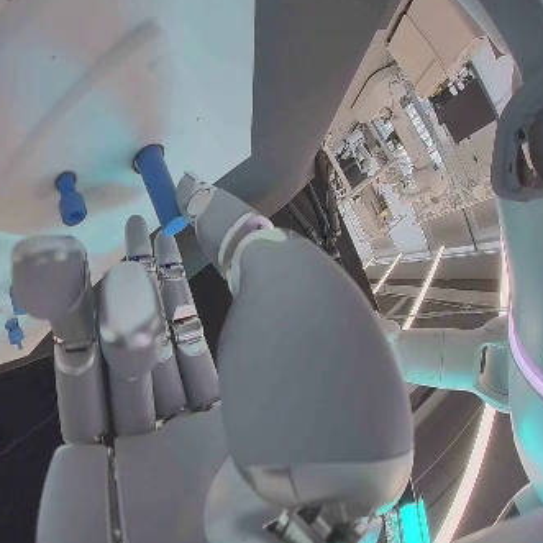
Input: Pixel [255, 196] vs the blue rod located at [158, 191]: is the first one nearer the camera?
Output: No
